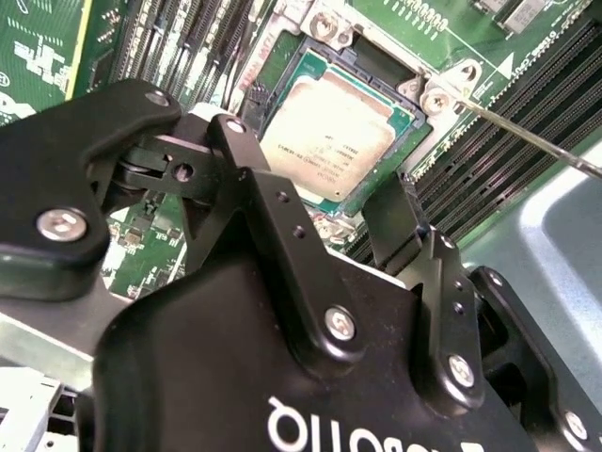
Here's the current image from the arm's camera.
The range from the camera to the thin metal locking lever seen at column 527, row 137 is ten centimetres.
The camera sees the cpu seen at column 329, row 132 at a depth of thirteen centimetres.
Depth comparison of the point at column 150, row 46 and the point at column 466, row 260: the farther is the point at column 466, row 260.
